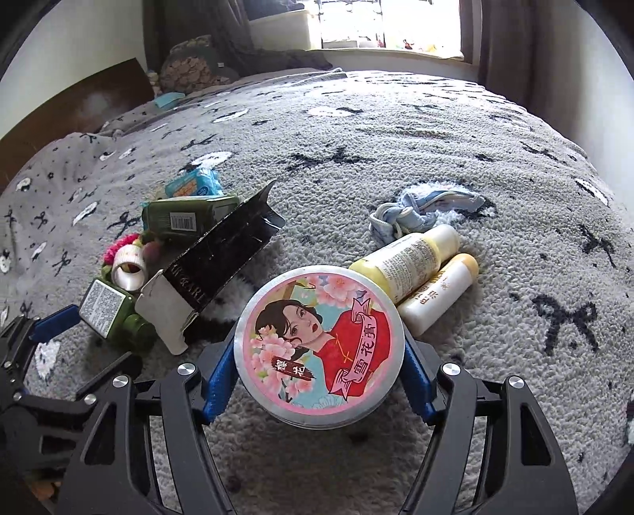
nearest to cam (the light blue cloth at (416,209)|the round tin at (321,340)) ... the round tin
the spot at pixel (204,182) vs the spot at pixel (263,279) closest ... the spot at pixel (263,279)
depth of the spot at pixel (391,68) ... 106.3 cm
